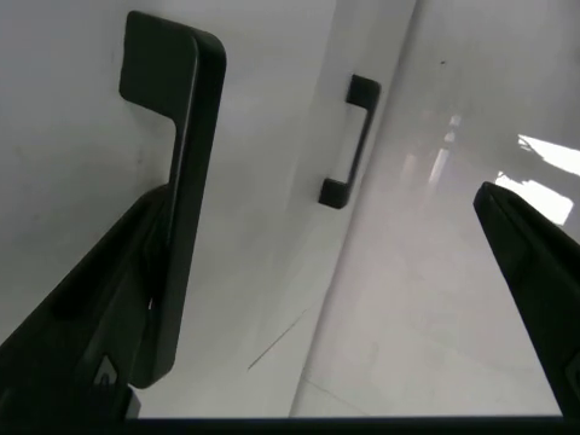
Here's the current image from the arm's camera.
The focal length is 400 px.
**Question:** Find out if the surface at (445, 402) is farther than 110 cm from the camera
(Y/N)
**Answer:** N

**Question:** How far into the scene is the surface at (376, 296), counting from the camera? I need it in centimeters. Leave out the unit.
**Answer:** 53.0

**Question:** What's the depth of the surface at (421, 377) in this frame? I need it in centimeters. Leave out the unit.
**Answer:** 51.8

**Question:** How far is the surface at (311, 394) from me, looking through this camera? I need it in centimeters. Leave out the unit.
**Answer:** 61.2

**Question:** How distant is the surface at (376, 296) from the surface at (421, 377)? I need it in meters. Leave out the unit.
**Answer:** 0.120

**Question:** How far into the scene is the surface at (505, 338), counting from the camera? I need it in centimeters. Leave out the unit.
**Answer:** 45.9

